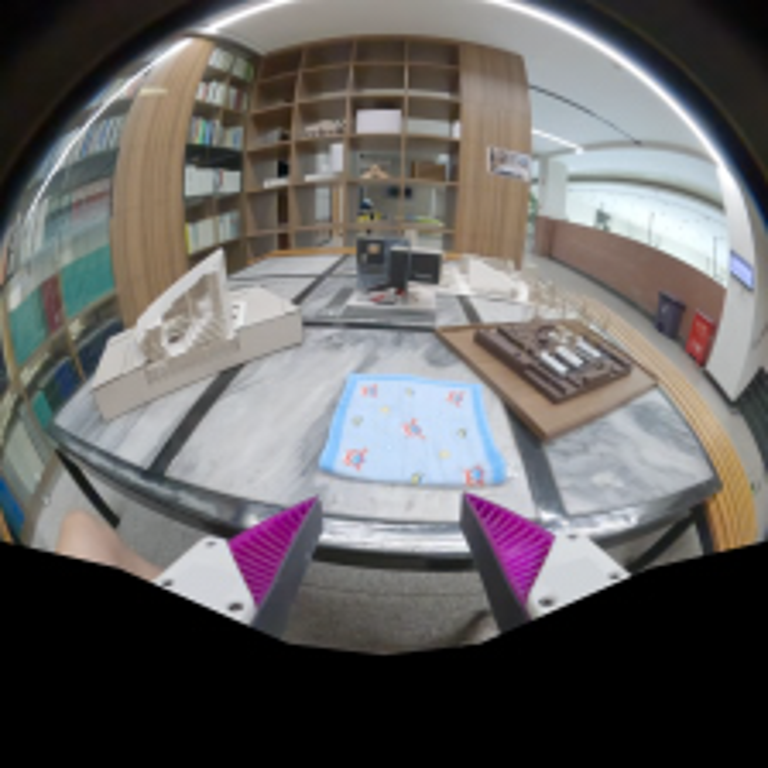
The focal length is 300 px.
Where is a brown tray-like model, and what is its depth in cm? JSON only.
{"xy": [560, 365], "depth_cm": 58.0}
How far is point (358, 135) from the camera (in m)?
2.139
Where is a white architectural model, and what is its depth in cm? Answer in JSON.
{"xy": [190, 337], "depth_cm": 54.7}
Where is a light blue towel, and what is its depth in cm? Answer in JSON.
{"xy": [420, 430], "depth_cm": 46.6}
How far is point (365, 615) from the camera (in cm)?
65.7
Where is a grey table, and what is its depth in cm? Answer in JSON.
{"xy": [258, 430], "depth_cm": 45.7}
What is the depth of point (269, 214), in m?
3.037
